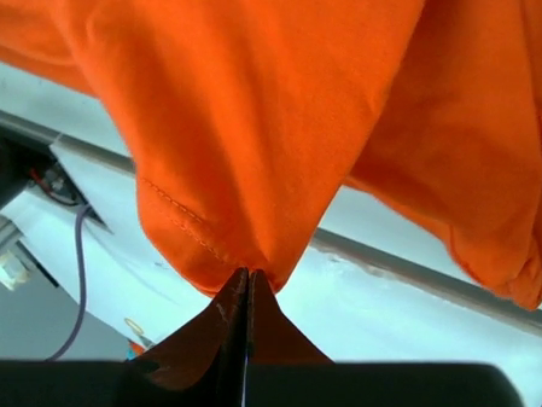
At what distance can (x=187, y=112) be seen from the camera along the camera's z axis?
176 mm

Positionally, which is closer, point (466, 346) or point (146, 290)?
point (466, 346)

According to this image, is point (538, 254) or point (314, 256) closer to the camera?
point (538, 254)

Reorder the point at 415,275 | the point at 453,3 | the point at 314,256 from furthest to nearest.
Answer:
1. the point at 314,256
2. the point at 415,275
3. the point at 453,3

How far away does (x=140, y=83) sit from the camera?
179 millimetres

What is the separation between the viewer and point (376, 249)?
0.261 m

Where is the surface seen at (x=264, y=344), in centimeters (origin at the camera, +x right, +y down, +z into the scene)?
(-0.1, 2.6, 8.5)

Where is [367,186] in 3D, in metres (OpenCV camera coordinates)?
(0.039, -0.007, 0.194)

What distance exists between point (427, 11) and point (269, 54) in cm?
5.0

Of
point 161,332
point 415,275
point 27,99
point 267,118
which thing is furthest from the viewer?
point 161,332

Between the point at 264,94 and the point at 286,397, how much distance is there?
13.6 cm

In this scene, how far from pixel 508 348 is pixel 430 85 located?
157mm

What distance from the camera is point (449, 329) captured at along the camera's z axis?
0.854 ft

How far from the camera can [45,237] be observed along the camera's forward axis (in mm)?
712

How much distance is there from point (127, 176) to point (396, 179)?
0.797ft

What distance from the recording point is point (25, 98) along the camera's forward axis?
395 millimetres

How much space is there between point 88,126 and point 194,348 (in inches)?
12.45

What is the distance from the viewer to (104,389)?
0.033 m

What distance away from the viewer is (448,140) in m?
0.164

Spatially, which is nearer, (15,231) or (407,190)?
(407,190)

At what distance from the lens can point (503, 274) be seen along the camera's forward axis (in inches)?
6.41

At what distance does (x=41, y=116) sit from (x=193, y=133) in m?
0.284

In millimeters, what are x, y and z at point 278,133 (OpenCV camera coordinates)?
(2, -23, 157)
